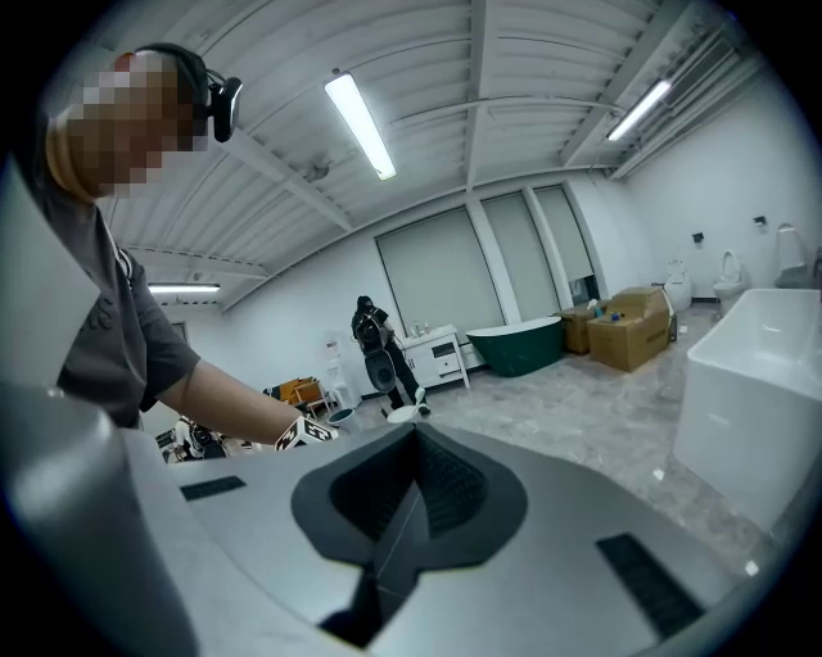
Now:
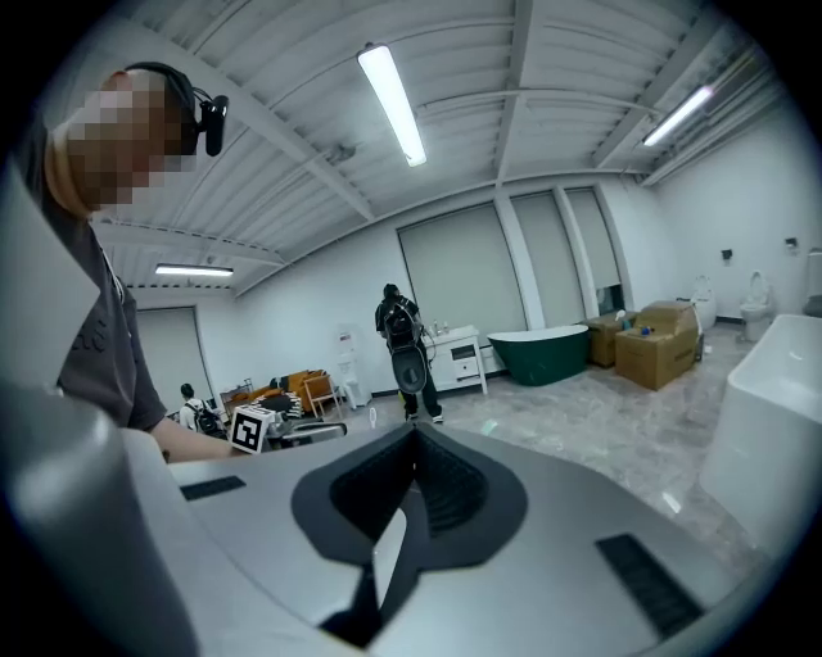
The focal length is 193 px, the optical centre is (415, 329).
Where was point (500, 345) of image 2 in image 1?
[478, 341]
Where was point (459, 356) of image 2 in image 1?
[440, 353]
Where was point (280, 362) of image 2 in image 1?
[270, 372]
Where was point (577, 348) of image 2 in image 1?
[552, 338]
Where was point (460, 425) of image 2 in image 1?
[445, 419]
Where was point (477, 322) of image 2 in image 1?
[455, 321]
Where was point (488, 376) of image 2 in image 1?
[470, 371]
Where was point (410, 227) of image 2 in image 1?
[387, 235]
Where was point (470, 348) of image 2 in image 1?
[450, 345]
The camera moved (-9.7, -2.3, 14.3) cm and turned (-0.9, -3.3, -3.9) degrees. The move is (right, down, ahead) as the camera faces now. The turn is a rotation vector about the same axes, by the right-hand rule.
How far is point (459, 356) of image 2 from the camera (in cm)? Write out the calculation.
Same point in image 1: (440, 353)
Lens distortion: small
Without the rotation = (440, 353) rotated by (0.9, 3.3, 3.9) degrees = (450, 352)
Disparity in x = 450 - 459 = -9 px, too small to triangulate
Depth by eye ≈ 227.1 cm
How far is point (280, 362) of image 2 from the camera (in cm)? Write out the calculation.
Same point in image 1: (270, 372)
Lens distortion: too large to triangulate
Depth by eye ≈ 347.9 cm
